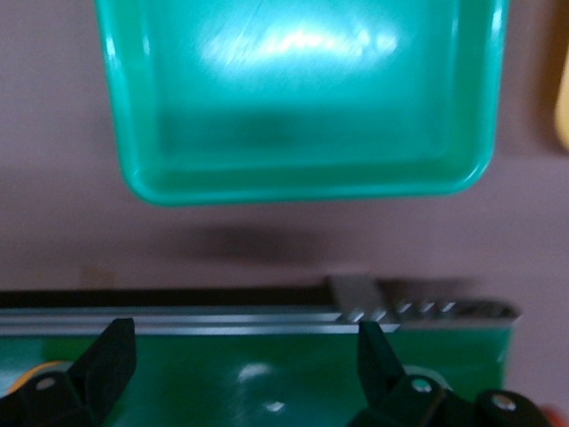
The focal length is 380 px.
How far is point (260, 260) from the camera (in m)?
0.304
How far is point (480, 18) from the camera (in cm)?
24.1
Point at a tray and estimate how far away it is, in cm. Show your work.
Position in the image: (299, 77)
Edge pixels: (107, 80), (498, 80)
Size in pixels = 498 − 107 = 391 px
Physical size ≈ 25.2 cm
Depth = focal length × physical size ÷ size in pixels = 380 × 25.2 ÷ 391 = 24.5 cm
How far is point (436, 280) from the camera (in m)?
0.307
